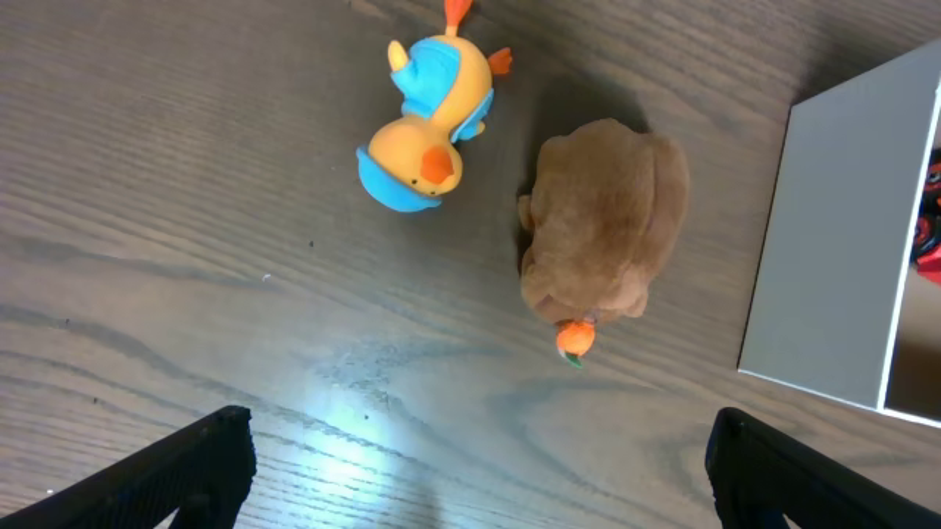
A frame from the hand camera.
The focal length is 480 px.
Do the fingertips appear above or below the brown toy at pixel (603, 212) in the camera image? below
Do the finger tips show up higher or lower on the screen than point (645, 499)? higher
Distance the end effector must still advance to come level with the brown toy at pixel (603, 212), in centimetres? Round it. 14
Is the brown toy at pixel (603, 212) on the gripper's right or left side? right
